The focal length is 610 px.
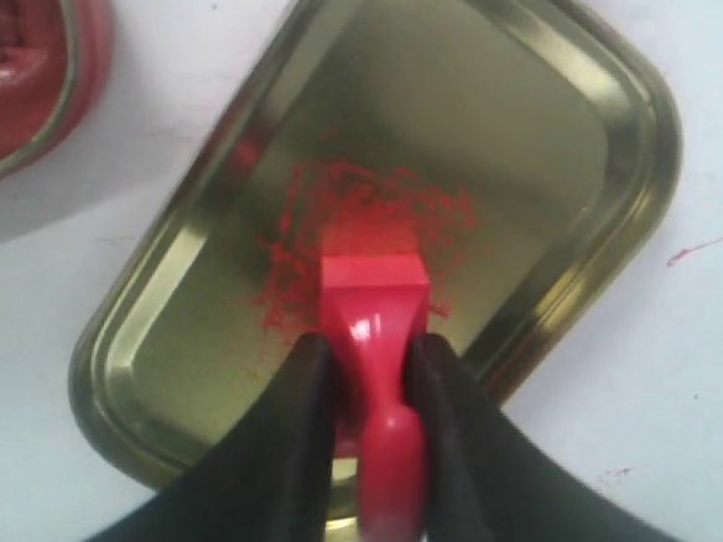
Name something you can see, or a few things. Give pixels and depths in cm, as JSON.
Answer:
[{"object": "gold tin lid", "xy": [466, 119], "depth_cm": 12.4}, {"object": "red stamp", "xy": [373, 281], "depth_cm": 11.4}]

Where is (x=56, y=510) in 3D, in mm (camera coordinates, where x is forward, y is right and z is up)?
(151, -73, -57)

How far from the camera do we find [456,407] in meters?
0.089

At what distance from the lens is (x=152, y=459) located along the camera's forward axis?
0.468ft

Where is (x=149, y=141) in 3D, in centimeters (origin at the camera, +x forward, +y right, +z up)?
(12.2, -4.3, 2.6)

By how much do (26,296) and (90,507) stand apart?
0.055 metres

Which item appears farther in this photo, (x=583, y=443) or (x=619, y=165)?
(x=583, y=443)

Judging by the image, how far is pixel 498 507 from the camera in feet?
0.219

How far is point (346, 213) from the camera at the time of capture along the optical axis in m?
0.130

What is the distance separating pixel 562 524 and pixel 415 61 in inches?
3.47

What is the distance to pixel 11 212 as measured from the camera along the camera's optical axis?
0.126 metres

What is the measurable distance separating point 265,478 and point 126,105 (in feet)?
0.264

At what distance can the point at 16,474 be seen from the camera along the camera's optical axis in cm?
14.7

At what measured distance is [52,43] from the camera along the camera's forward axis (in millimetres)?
107

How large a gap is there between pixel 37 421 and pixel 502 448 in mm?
112

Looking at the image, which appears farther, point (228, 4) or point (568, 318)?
point (568, 318)

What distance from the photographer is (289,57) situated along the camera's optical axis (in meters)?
0.118

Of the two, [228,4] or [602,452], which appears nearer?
[228,4]
